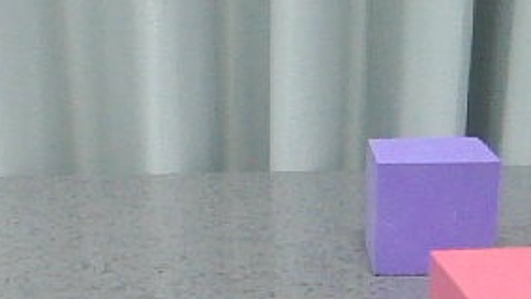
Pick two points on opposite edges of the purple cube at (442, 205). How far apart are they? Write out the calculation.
Physical size ≈ 6.3 cm
Edges: (368, 205), (496, 205)
Size in the image = 496 − 368 = 128 px
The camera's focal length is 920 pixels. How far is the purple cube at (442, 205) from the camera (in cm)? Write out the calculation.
Depth = focal length × physical size ÷ size in the image = 920 × 6.3 ÷ 128 = 45.3 cm
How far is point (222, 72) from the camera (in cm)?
70.6
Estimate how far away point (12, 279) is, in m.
0.488
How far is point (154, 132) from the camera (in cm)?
69.7
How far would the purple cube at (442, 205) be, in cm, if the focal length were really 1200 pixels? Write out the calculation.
Depth = focal length × physical size ÷ size in the image = 1200 × 6.3 ÷ 128 = 59.1 cm
